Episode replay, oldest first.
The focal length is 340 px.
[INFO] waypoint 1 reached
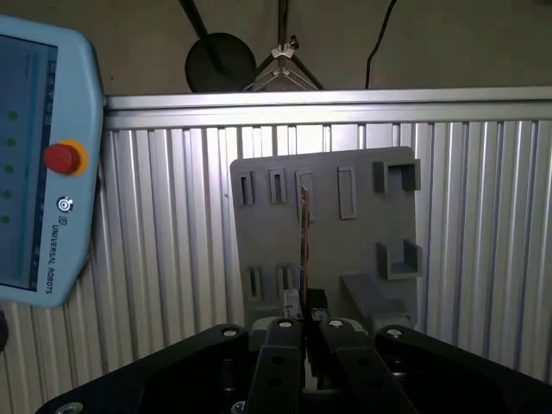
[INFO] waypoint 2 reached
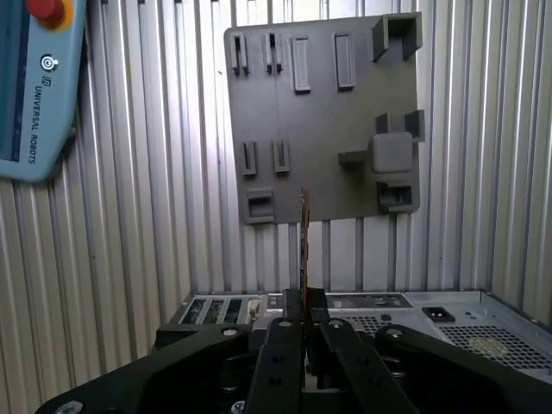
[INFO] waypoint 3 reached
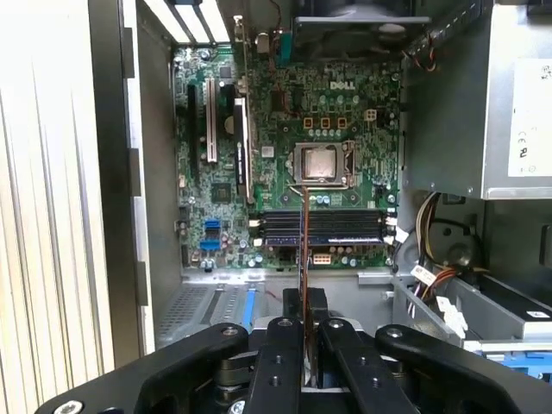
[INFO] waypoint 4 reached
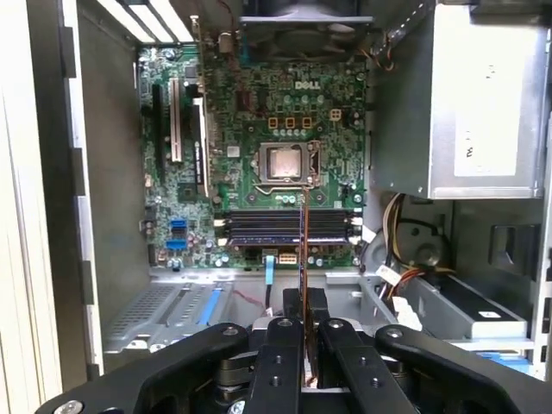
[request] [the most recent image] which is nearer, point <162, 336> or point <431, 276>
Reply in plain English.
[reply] Point <162, 336> and point <431, 276> differ in depth, and the closer of them is point <162, 336>.
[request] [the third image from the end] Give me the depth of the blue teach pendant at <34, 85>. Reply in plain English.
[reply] From the lens, the blue teach pendant at <34, 85> is about 34.0 cm away.
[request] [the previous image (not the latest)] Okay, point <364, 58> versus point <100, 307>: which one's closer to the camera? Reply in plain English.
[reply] For point <364, 58> versus point <100, 307>, closer to the camera is point <364, 58>.
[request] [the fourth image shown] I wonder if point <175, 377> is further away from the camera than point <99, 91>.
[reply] No.
